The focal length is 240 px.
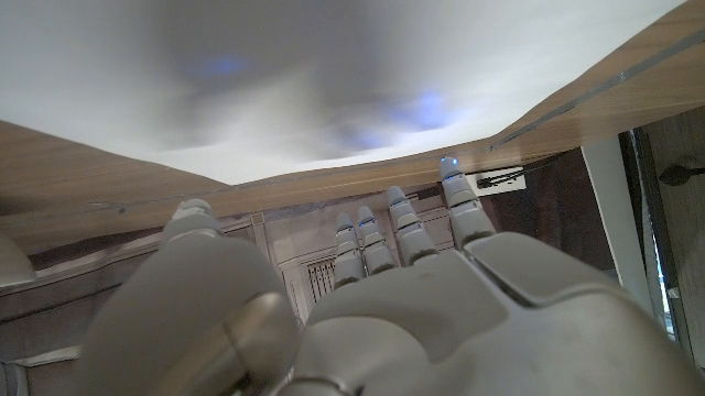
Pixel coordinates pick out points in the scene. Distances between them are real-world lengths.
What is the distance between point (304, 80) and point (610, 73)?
7.38 inches

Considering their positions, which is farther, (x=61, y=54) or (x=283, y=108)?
(x=283, y=108)

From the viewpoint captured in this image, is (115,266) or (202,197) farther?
(115,266)

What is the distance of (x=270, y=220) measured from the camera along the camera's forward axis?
57.2cm

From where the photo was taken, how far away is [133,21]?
0.234 feet

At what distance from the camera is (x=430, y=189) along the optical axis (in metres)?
0.591

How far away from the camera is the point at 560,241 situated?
23.57 inches

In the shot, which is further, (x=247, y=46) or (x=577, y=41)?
(x=577, y=41)

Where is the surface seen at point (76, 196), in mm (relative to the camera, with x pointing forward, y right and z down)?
(222, -245, -8)

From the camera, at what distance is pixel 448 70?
0.118 m

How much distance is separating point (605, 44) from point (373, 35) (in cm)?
11.8

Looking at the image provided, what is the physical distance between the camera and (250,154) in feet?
0.626

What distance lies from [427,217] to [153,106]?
55.0 cm

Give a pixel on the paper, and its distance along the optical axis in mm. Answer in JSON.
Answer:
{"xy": [331, 77], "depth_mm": 110}

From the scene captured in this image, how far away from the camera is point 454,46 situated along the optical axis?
101mm

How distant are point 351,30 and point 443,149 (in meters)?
0.217

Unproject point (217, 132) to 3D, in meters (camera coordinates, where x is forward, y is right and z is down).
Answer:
(0.145, -0.078, -0.040)

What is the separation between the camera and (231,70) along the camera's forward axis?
9.7 cm
